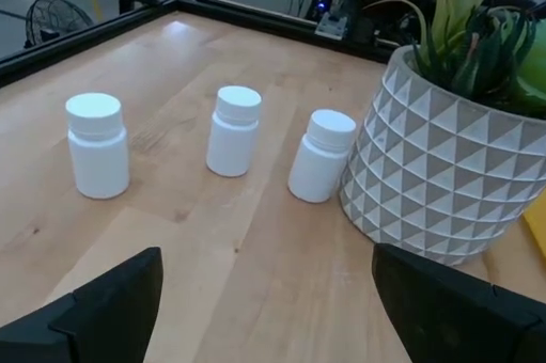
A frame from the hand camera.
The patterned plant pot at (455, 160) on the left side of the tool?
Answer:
No.
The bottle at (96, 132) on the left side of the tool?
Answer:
Yes.
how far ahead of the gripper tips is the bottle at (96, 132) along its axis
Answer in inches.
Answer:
Around 5.2 inches forward.
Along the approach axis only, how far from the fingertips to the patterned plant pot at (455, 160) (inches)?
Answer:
4.3 inches along the approach axis.
